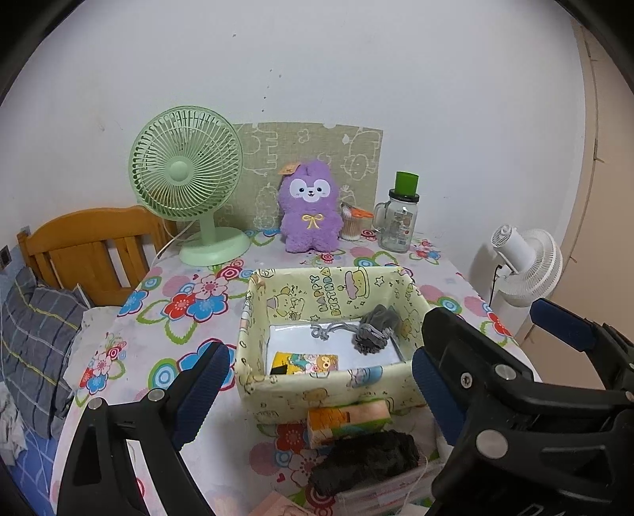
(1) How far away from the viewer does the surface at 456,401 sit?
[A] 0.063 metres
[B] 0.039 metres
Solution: [A]
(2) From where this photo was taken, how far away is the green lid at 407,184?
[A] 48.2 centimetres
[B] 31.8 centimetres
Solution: [A]
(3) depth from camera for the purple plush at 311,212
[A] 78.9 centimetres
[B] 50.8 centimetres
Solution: [B]
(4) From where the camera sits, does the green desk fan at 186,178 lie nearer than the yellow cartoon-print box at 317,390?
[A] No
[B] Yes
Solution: [A]
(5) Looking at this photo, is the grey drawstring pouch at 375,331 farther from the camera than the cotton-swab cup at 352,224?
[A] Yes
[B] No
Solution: [B]
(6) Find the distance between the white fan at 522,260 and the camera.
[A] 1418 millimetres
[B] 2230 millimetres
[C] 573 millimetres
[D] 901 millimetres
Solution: [C]
